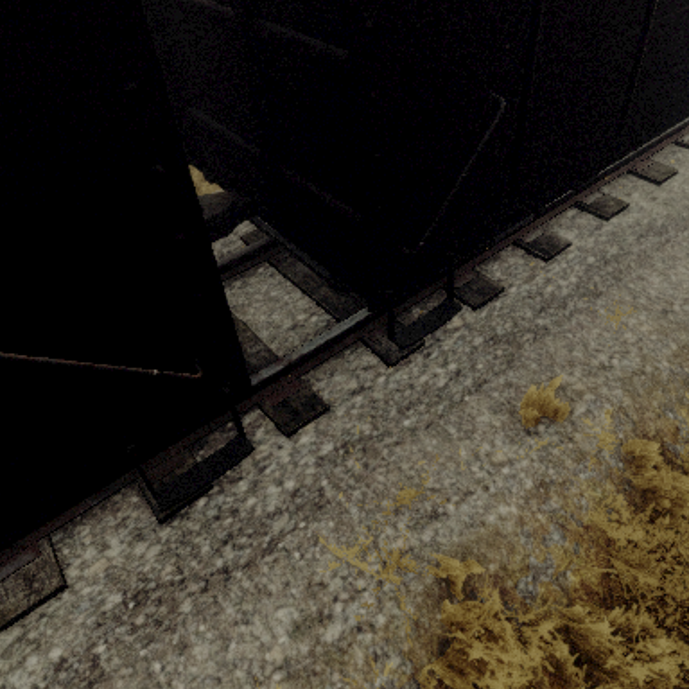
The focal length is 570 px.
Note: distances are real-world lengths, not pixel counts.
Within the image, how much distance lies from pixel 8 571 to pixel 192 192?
2966 millimetres

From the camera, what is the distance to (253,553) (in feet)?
13.3

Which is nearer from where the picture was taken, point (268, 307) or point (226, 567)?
point (226, 567)

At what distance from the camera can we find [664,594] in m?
4.16

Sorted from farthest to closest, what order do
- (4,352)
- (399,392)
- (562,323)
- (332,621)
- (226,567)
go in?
(562,323)
(399,392)
(226,567)
(332,621)
(4,352)

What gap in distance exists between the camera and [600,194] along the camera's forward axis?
6266 millimetres

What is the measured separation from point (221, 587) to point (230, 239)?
3675 millimetres

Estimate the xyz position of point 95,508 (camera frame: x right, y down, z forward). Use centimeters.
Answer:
(-173, 112, 424)

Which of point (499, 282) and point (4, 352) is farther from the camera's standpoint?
point (499, 282)

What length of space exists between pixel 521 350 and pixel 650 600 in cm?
204

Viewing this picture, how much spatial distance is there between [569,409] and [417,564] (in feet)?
5.14

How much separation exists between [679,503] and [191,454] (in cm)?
357

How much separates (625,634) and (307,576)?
205 cm

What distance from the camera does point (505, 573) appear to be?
399 centimetres

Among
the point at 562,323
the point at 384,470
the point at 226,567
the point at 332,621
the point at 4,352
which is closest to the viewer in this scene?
the point at 4,352

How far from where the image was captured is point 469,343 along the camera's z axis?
501cm

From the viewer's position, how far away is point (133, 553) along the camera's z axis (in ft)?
13.1

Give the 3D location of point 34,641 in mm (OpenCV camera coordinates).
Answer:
(-1832, 1735, 3693)

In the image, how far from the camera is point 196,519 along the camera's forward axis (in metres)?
4.11

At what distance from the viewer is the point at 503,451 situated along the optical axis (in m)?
4.42

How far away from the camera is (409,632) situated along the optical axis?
12.3 feet

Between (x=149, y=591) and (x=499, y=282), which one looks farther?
(x=499, y=282)

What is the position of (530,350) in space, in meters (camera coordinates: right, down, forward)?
(1.65, 0.03, 5.08)
